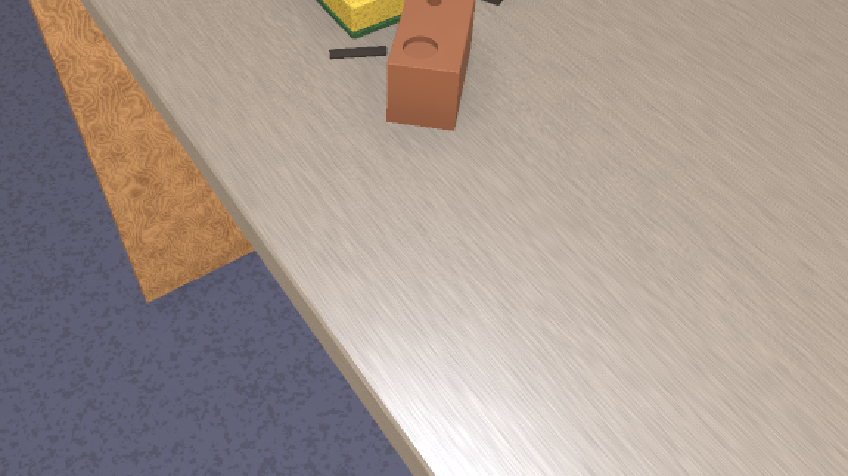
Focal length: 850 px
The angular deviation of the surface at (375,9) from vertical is 1°.
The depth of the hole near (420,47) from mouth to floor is 0.4 cm.
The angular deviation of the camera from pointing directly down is 38°.
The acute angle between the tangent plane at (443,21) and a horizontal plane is 0°.
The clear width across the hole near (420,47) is 2.3 cm.
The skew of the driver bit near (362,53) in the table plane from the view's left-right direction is 7°.
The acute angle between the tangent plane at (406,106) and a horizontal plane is 90°.
